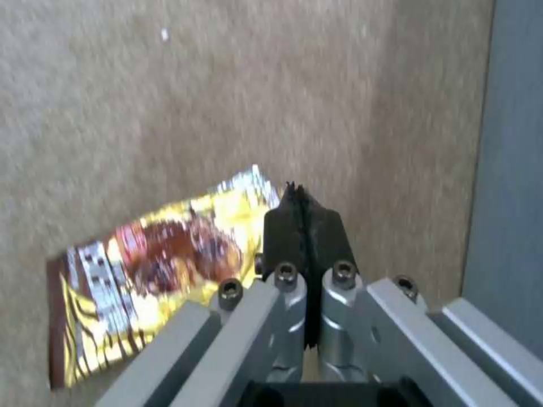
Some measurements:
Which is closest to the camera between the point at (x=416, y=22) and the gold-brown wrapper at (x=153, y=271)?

the gold-brown wrapper at (x=153, y=271)

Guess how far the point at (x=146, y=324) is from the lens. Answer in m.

about 0.208m

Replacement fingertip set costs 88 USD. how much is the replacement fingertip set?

88 USD

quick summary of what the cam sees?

A gripper with closed black fingertips is next to a shiny yellow and brown snack packet on a brownish surface.

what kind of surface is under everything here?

It's a flat, brownish-grey speckled surface.

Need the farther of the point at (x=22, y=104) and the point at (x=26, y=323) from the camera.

the point at (x=22, y=104)

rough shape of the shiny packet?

roughly rectangular

